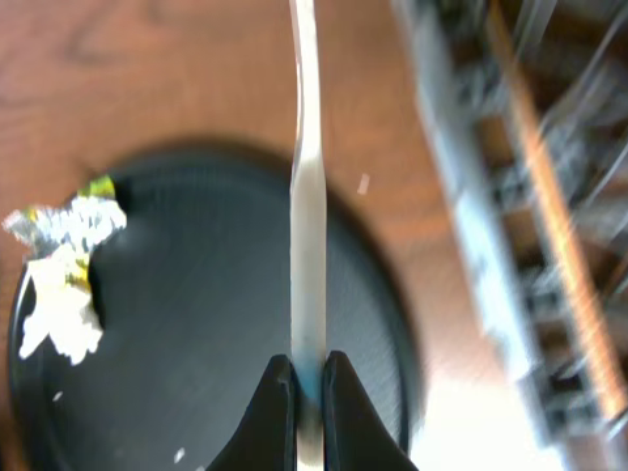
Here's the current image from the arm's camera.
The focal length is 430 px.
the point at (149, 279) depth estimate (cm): 34.7
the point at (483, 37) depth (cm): 25.8
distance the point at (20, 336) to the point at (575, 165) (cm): 46.4
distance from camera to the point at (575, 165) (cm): 24.1
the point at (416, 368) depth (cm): 28.2
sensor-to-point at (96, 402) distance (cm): 36.7
